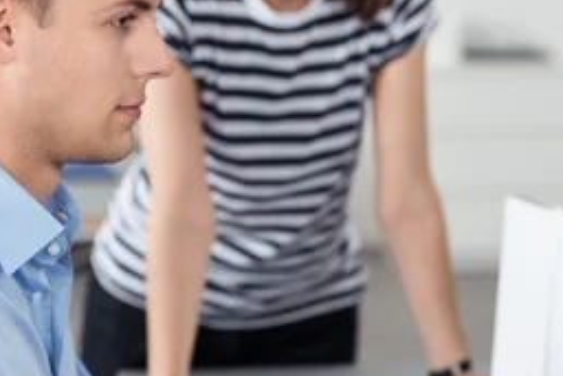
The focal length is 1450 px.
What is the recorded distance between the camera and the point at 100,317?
2.03 metres

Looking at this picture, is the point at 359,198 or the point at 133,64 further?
the point at 359,198

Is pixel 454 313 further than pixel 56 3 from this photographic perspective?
Yes

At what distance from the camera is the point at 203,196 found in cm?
173

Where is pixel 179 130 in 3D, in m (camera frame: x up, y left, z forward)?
(0.07, 0.12, 1.70)

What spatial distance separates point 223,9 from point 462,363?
525 mm

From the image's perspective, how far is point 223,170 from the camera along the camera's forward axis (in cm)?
187

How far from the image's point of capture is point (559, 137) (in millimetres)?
5185

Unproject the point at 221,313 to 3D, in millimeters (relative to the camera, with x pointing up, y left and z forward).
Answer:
(-171, 82, 1972)

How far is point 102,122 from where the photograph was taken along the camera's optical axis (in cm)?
110

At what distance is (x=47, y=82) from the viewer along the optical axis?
107 centimetres

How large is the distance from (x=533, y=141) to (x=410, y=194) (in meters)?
3.38

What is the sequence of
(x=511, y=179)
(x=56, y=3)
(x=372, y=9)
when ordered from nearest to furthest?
(x=56, y=3)
(x=372, y=9)
(x=511, y=179)

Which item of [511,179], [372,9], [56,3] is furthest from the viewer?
[511,179]

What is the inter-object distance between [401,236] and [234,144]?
25cm

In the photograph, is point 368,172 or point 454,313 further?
point 368,172

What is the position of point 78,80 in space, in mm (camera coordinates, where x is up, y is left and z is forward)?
(80, 151, 1074)

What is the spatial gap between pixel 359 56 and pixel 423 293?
32 cm

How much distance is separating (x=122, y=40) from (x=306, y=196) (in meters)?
0.85

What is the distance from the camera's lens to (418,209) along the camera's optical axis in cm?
188

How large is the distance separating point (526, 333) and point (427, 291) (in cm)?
36

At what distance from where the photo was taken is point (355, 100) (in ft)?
6.14

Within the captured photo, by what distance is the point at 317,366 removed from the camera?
1933mm
